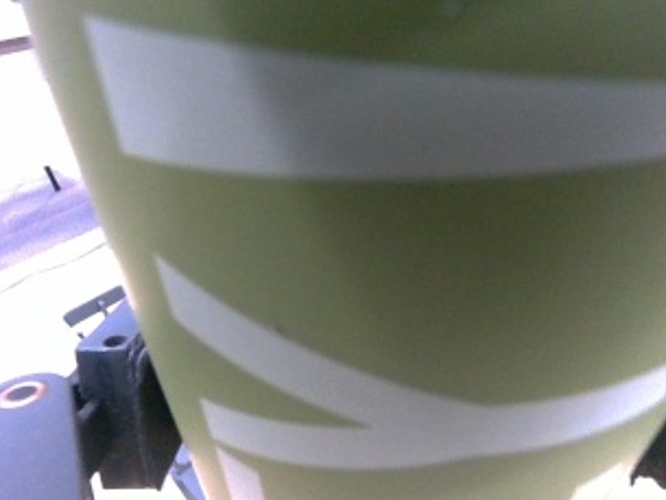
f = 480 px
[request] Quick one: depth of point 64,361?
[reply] 351 millimeters
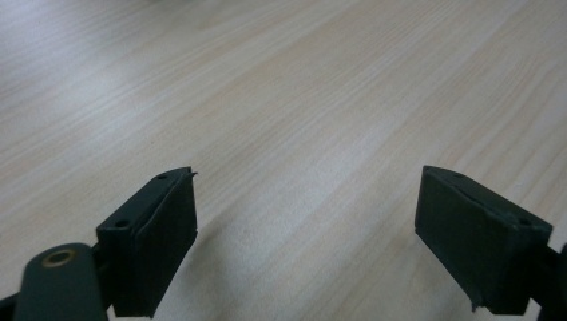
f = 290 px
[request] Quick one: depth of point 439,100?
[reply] 147 millimeters
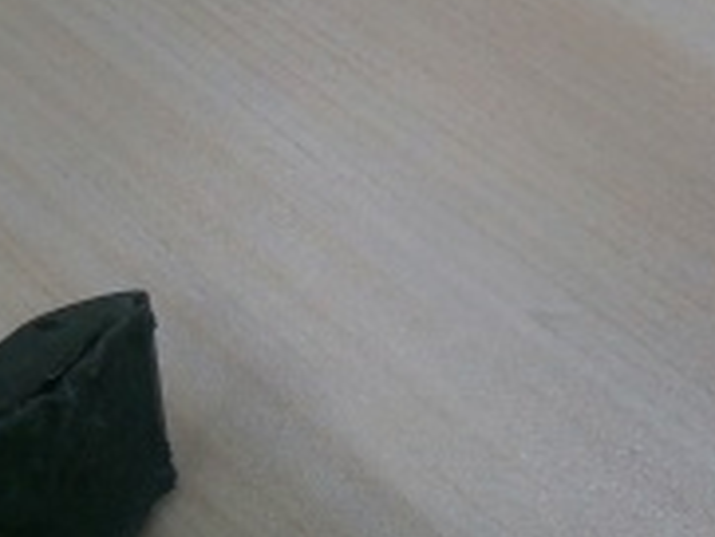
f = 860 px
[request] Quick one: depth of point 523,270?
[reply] 109 millimeters
